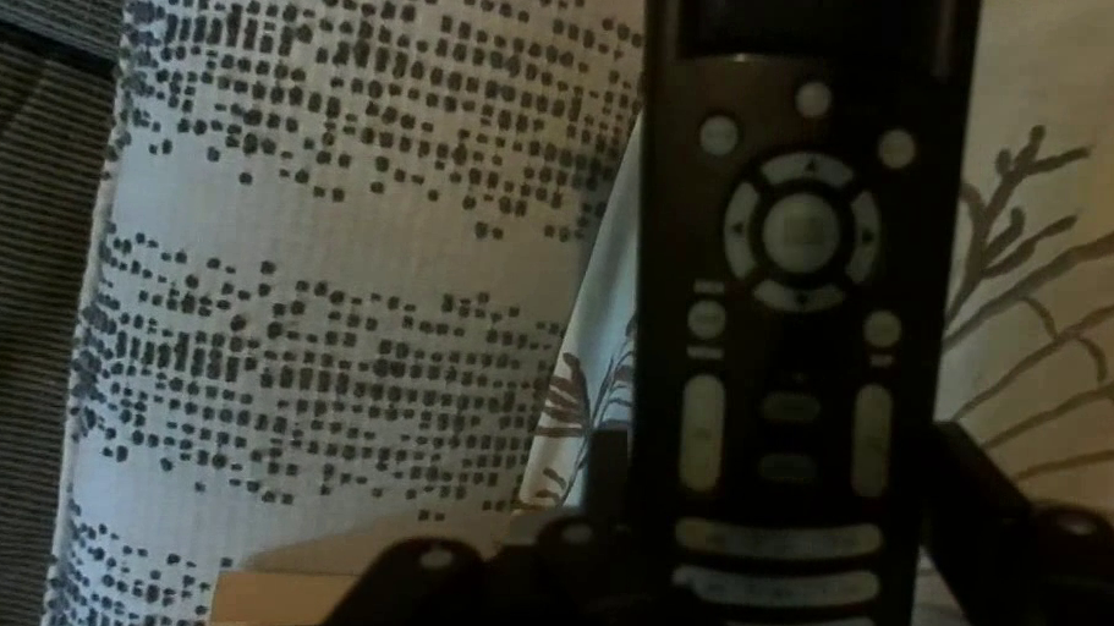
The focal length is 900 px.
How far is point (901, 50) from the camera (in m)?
0.13
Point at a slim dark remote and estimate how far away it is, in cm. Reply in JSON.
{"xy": [811, 22], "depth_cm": 12.6}
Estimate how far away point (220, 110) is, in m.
0.32
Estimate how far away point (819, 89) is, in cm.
12.8
